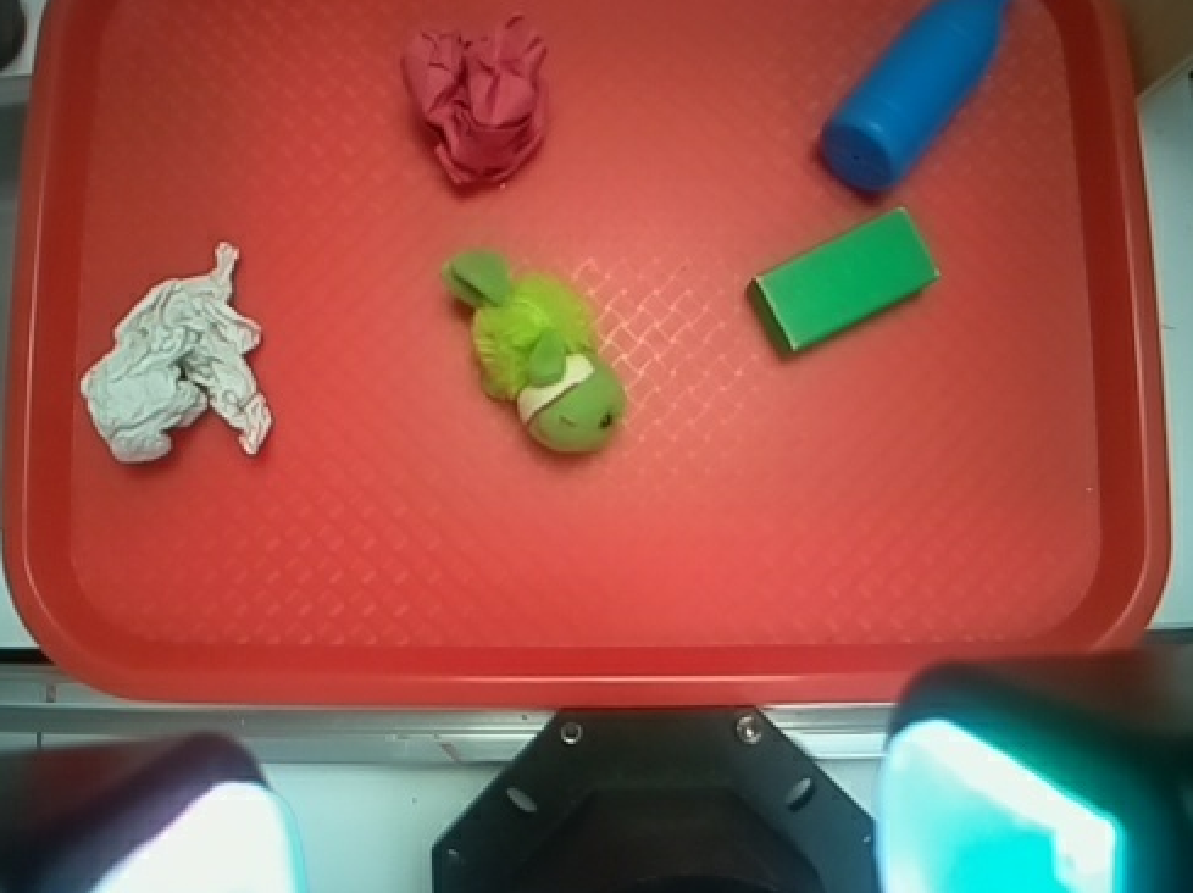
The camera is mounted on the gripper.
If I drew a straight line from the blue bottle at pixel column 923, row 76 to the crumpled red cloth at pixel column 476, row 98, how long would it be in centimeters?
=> 15.6
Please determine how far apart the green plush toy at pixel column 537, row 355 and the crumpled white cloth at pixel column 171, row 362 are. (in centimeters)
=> 13.3
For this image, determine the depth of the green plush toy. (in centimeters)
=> 26.0
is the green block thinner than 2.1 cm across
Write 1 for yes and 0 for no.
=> 0
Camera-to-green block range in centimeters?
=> 28.5
